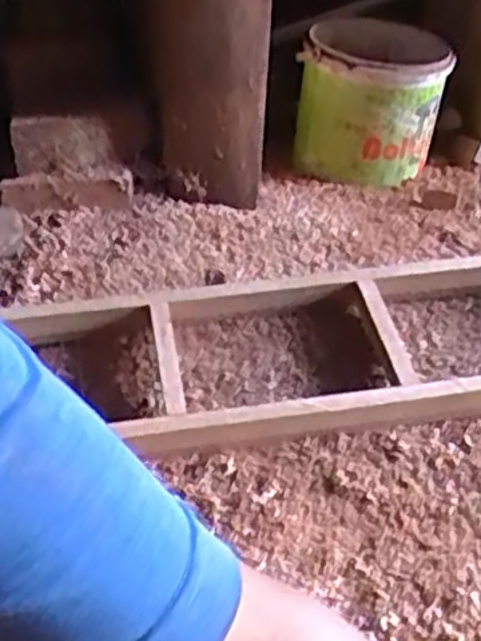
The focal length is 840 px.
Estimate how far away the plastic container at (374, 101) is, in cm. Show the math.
Edge pixels: (372, 18), (372, 187)
Physical size ≈ 21.0 cm
Size in the image = 187 - 18 = 169 px
Depth = focal length * physical size / size in the image = 840 * 21.0 / 169 = 104.4 cm
